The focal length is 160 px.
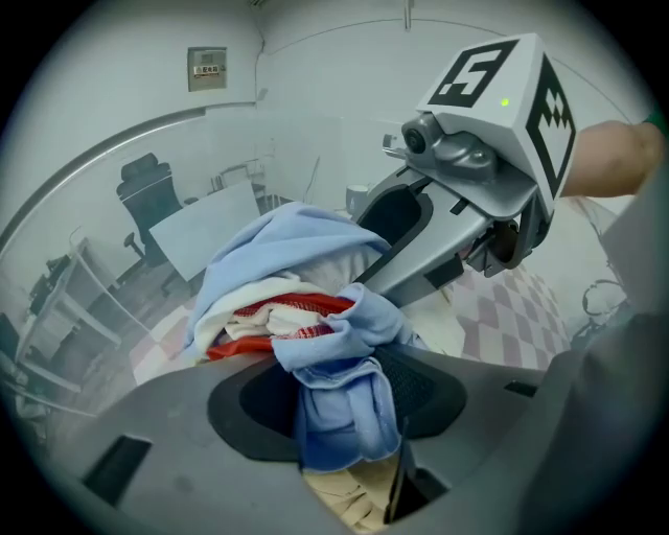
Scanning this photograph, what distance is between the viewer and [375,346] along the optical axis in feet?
0.285

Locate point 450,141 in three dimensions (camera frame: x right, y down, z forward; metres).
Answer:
(0.072, -0.081, 0.073)

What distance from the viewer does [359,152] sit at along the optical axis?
3.799ft

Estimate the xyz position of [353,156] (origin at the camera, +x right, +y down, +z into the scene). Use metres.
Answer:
(0.140, -0.960, 1.196)

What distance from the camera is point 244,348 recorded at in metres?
0.081

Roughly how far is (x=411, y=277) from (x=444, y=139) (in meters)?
0.096

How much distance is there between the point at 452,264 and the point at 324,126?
169.7 centimetres

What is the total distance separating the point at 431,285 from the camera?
0.094 meters

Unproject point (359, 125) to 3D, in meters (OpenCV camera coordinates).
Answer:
(0.178, -1.179, 1.050)

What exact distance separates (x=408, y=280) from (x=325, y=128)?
66.37 inches

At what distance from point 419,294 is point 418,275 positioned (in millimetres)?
16

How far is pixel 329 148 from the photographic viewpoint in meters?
1.255

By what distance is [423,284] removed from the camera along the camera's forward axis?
0.305ft

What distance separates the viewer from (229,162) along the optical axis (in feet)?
4.614

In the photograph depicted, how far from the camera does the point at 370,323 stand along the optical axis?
8.7 centimetres

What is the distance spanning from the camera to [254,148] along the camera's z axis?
1425 mm
